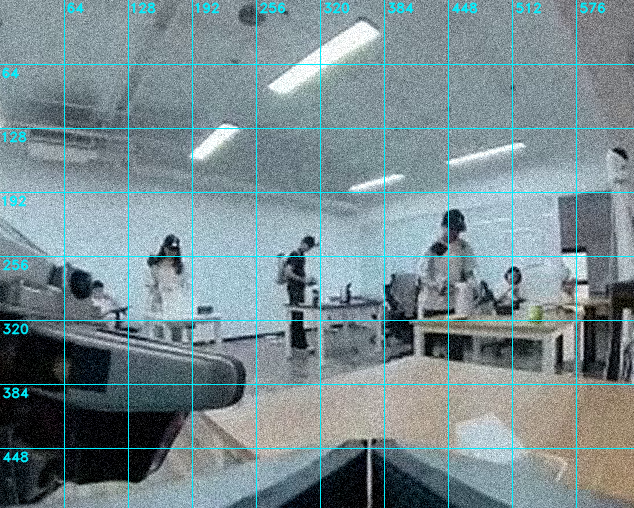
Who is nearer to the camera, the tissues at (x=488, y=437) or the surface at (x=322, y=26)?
The tissues at (x=488, y=437)

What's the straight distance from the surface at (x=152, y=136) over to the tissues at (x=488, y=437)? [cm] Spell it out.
Five hundred sixty centimetres

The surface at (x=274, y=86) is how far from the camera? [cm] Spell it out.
Three hundred centimetres

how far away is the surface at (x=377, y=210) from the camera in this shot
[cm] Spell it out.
Six hundred thirty-three centimetres

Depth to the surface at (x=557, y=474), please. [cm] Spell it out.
Twenty-nine centimetres

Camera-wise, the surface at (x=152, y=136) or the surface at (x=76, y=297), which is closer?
The surface at (x=76, y=297)

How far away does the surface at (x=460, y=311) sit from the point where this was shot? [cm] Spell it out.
Two hundred thirty-six centimetres

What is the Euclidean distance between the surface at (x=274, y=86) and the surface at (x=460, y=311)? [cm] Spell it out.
Two hundred forty-eight centimetres

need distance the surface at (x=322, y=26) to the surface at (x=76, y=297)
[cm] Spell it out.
Three hundred eighty-three centimetres

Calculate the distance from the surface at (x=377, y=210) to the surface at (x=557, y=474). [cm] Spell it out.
Six hundred twenty centimetres

